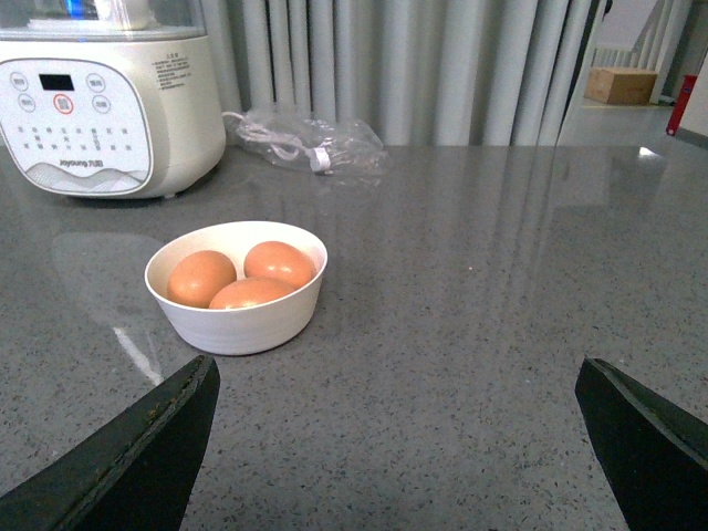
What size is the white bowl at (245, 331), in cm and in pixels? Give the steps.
Real size ≈ 10.4 cm
Opposite edges: (148, 288), (319, 288)
Size in pixels = 319 - 148 = 171 px
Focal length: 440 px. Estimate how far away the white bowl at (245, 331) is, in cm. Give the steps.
Distance from the camera = focal length × real size / size in pixels = 440 × 10.4 / 171 = 26.8 cm
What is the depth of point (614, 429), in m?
0.087
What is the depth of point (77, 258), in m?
0.390
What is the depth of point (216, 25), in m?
0.628
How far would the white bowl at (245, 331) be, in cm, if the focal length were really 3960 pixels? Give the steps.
Distance from the camera = focal length × real size / size in pixels = 3960 × 10.4 / 171 = 240.8 cm
